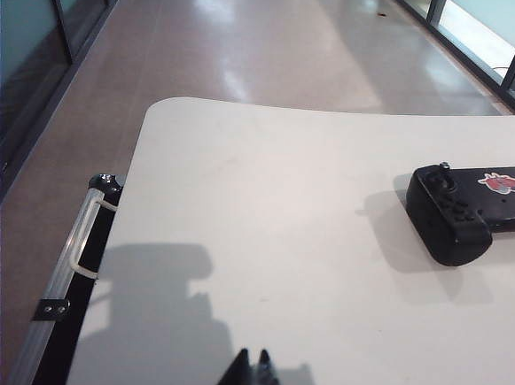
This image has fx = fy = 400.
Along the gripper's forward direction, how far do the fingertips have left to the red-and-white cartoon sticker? The along-axis distance from the fingertips to the red-and-white cartoon sticker works out to 31.6 centimeters.
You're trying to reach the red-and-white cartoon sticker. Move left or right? In the photo, the red-and-white cartoon sticker is found to the right of the gripper.
